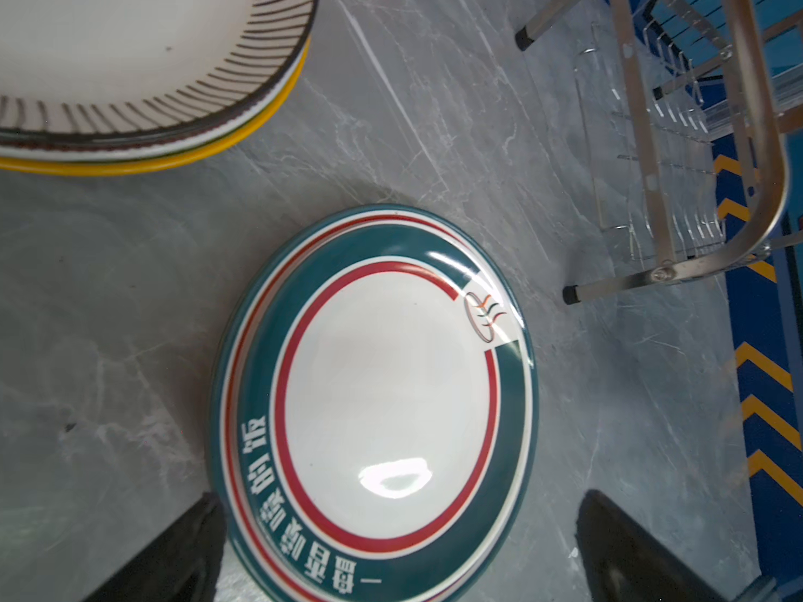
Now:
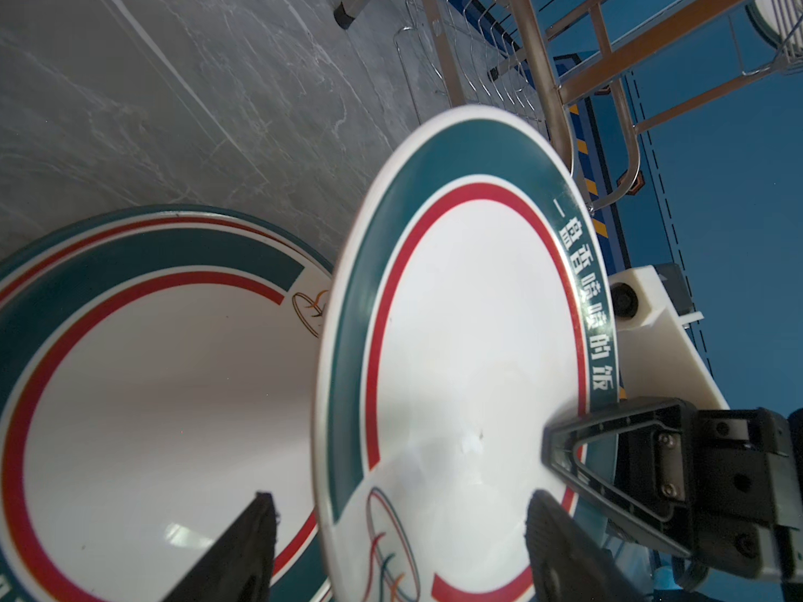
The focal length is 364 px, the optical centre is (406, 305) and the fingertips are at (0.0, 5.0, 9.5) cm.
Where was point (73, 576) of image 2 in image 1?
[304, 483]
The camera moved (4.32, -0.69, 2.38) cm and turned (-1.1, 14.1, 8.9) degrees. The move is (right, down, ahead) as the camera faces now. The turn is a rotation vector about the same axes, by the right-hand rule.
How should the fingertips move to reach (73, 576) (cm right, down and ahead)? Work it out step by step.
In image 1: (304, 483)
Lens distortion: small
Without the rotation = (304, 483) rotated by (1.1, -14.1, -8.9) degrees = (233, 513)
Disparity in x = 233 - 73 = 160 px
Pixels from centre = 233 - 406 = -173 px
Depth = (focal length * move right - pixels from centre * move ahead) / disparity = (364 * 4.32 - (-173) * 2.38) / 160 = (1572.48 - (-411.74)) / 160 = 1984.22 / 160 = 12.4 cm
Right of the camera: about -11.4 cm
Down from the camera: about 8.7 cm
Offset = (right, down, depth) - fingertips = (-11.4, 8.7, 12.4) - (0.0, 5.0, 9.5) = (-11.4, 3.7, 2.9) cm
If I closed now, would that point be between the fingertips? no
